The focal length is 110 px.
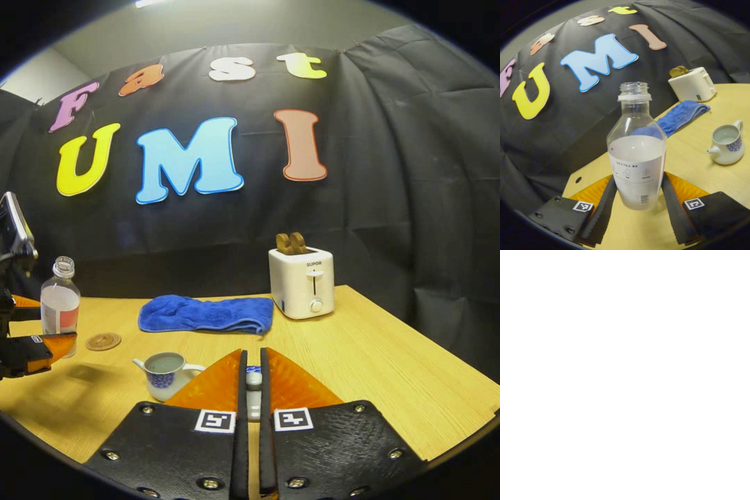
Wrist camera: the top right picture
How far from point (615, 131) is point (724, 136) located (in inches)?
8.48

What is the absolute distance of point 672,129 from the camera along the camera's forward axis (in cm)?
38.9

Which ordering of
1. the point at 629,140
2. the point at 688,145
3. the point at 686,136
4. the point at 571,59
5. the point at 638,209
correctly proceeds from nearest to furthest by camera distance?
the point at 629,140 → the point at 638,209 → the point at 688,145 → the point at 686,136 → the point at 571,59

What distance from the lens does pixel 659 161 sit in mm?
93

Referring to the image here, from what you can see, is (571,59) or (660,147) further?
(571,59)

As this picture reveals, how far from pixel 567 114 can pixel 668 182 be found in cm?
60.5

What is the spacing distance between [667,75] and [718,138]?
20.92 inches

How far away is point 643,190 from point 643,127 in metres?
0.077

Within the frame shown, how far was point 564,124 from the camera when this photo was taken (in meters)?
0.571

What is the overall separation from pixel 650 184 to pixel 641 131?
0.065m

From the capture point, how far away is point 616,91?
0.555 m

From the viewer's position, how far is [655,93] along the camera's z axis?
1.894 feet

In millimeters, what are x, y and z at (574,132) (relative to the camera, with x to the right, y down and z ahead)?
(-291, 44, 591)

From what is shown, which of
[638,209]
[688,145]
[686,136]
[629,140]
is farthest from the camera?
[686,136]

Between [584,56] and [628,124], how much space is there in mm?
625

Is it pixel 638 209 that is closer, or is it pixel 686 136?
pixel 638 209

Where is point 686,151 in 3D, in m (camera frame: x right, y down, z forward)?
(0.170, 0.084, 0.267)

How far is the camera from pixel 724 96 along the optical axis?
33.7cm

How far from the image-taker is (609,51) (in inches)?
19.10

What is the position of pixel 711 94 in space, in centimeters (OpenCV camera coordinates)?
(37.8, -16.0, 36.5)

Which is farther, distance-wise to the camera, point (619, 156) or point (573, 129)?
point (573, 129)

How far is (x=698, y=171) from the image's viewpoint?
18.4cm

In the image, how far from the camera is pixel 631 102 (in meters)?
0.096
